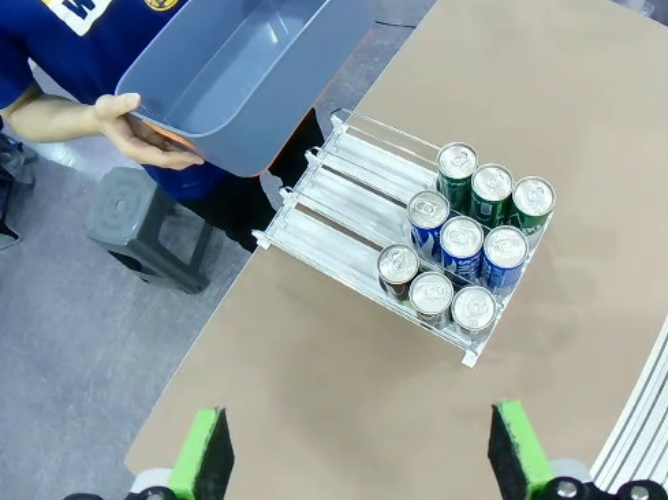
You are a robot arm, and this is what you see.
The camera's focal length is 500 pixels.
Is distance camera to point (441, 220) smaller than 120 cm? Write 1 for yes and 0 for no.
1
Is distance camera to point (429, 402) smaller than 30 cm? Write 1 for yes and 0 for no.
0
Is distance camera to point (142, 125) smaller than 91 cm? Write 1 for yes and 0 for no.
1
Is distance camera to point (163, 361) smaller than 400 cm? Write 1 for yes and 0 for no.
1
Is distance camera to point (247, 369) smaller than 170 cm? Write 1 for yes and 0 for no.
1
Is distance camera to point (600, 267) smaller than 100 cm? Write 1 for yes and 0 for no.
1
